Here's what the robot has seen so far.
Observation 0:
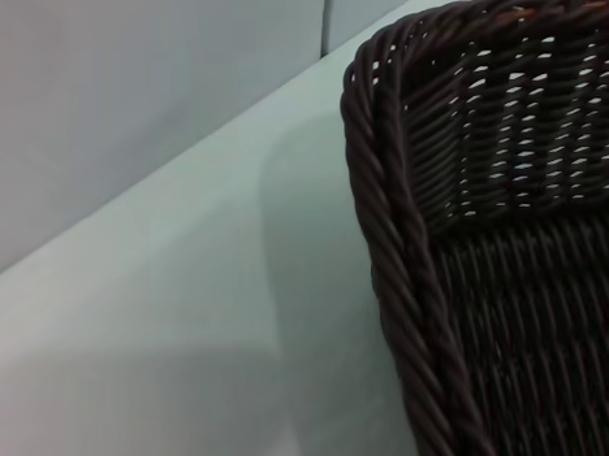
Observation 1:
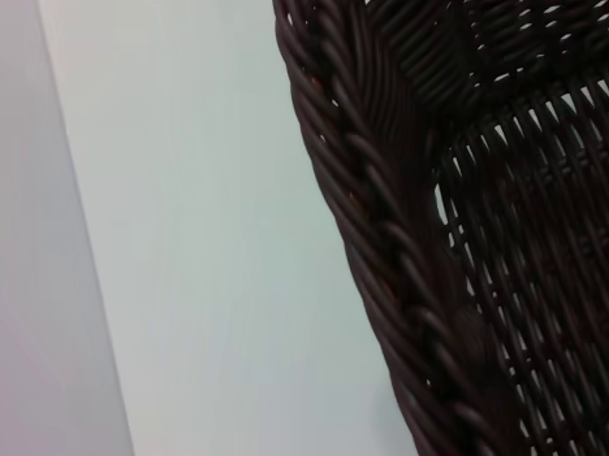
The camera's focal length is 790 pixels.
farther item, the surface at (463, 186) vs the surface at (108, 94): The surface at (108, 94)
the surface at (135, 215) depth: 41.4 cm
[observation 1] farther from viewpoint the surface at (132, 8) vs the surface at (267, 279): The surface at (132, 8)
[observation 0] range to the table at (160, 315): 36.5 cm
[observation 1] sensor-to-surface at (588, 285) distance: 31.9 cm
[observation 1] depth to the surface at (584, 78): 34.3 cm
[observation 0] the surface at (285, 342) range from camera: 36.2 cm
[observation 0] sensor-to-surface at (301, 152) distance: 39.2 cm
